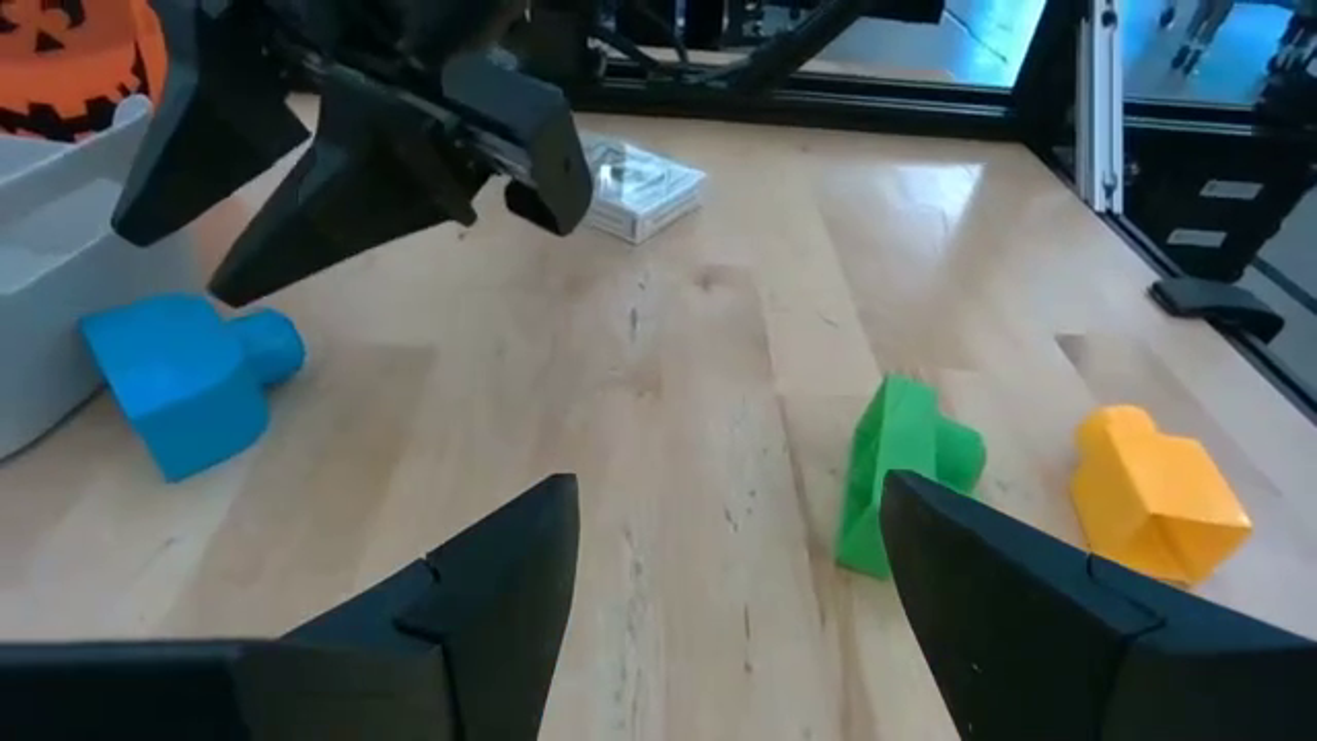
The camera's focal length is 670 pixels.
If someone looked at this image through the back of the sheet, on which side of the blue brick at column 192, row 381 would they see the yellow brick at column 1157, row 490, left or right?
left
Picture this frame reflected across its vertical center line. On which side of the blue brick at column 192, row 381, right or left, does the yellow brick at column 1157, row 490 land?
left
